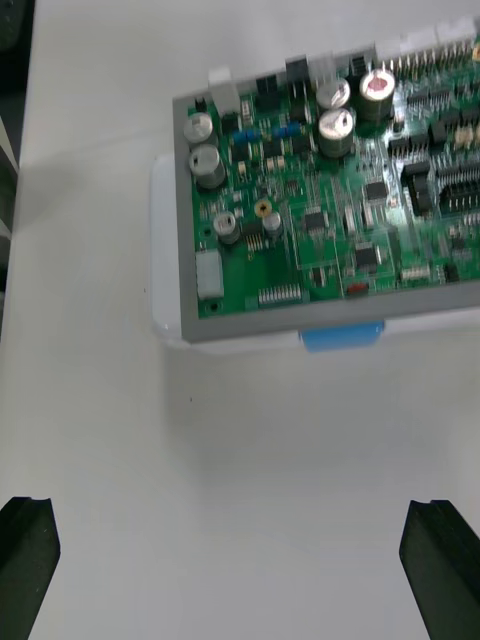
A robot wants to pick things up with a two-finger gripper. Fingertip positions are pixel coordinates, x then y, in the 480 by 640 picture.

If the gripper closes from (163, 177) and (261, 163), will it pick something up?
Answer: Yes

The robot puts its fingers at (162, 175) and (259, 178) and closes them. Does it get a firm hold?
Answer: Yes

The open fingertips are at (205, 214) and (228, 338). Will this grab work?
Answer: No

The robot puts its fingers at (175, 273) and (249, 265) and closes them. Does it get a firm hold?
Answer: Yes

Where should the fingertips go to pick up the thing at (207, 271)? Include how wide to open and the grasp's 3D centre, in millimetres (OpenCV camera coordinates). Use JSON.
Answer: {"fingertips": [[181, 278], [243, 271]], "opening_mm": 35, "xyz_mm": [-12, -25, 212]}

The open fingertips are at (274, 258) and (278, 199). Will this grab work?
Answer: Yes

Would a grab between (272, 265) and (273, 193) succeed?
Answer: Yes

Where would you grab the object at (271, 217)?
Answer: [[267, 203], [269, 256]]

